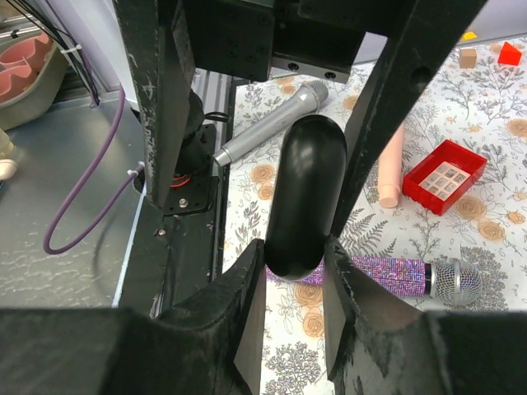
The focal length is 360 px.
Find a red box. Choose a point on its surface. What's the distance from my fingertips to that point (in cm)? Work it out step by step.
Where the fingertips would meet: at (294, 245), depth ≈ 14.9 cm
Red box: at (449, 152), depth ≈ 50.8 cm
Forward = object depth - fingertip depth = 50.8 - 14.9 = 35.9 cm
Right of the fingertips ≈ 21.9 cm
Down from the fingertips ≈ -8.8 cm
Total distance = √(forward² + right² + down²) = √(35.9² + 21.9² + (-8.8)²) = 43.0 cm
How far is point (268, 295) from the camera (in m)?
0.438
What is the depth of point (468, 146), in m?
0.536
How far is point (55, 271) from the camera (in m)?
0.509
